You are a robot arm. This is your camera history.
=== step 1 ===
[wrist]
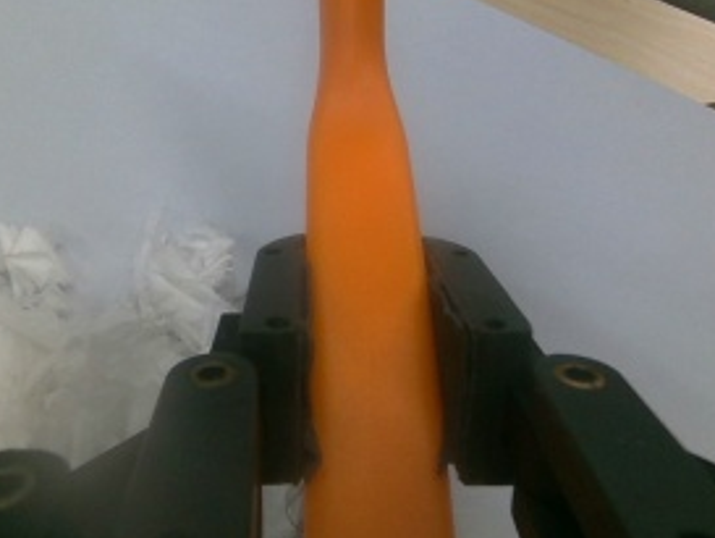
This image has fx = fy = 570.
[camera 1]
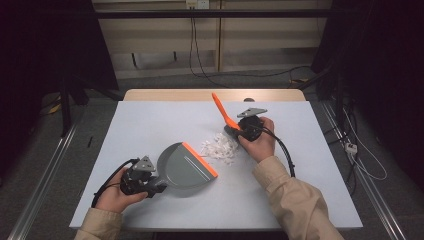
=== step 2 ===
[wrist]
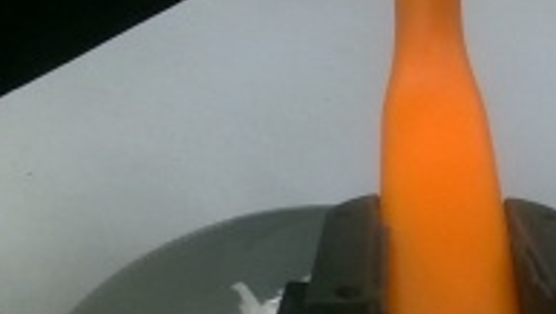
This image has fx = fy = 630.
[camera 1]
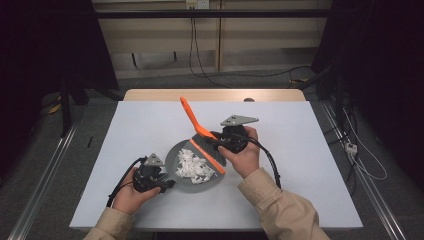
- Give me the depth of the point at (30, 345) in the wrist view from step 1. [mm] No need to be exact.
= 154
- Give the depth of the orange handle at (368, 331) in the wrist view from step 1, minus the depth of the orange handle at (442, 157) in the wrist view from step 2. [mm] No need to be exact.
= -24
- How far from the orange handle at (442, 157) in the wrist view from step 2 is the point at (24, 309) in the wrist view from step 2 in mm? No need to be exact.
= 232
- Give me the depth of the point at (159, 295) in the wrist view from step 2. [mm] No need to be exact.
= 234
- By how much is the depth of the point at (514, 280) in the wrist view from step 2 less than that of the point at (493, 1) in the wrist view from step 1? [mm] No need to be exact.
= 213
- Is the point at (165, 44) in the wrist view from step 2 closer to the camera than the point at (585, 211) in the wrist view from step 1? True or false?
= False
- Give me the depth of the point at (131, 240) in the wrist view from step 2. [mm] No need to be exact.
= 302
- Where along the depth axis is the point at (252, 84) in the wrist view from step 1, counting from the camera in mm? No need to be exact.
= 218
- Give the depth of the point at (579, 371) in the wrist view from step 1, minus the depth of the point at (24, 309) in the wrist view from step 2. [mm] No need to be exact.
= -214
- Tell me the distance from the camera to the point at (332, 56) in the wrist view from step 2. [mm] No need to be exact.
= 374
